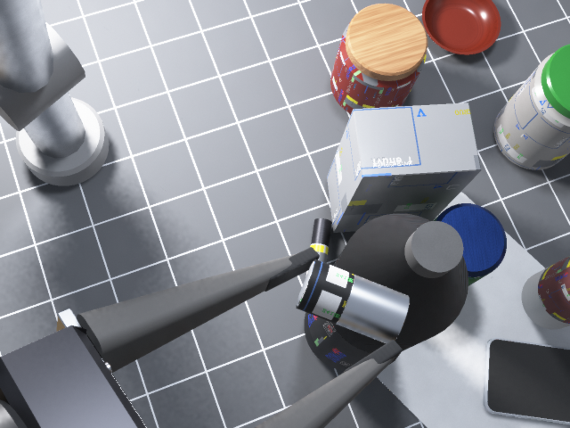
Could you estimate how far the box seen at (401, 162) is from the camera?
22.4 inches

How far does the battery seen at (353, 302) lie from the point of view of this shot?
13.1 inches

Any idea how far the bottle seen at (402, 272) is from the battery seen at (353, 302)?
3.7 inches

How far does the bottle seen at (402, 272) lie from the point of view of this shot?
16.5 inches

